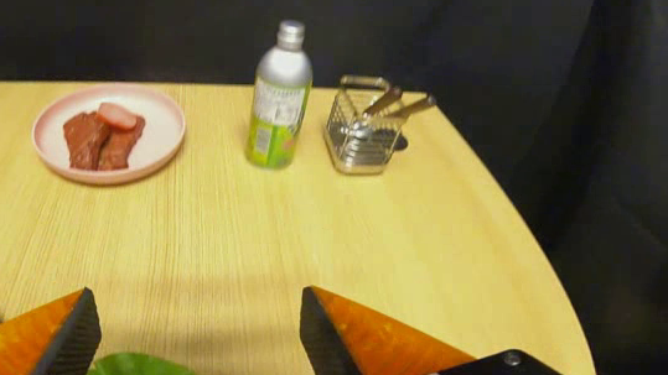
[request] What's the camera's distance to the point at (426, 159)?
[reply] About 0.574 m from the camera.
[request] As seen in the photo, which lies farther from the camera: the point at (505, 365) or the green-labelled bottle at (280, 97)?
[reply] The farther one is the green-labelled bottle at (280, 97).
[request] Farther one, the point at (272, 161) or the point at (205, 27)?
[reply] It's the point at (205, 27).
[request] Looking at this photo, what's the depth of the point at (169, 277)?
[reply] Around 0.342 m.
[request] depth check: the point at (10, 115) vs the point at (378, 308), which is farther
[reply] It would be the point at (10, 115).
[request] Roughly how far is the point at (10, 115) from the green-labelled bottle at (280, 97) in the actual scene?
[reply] 0.420 m or so.
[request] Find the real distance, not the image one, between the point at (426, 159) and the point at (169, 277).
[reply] About 0.388 m.
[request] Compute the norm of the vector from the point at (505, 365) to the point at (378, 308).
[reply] They're about 0.286 m apart.
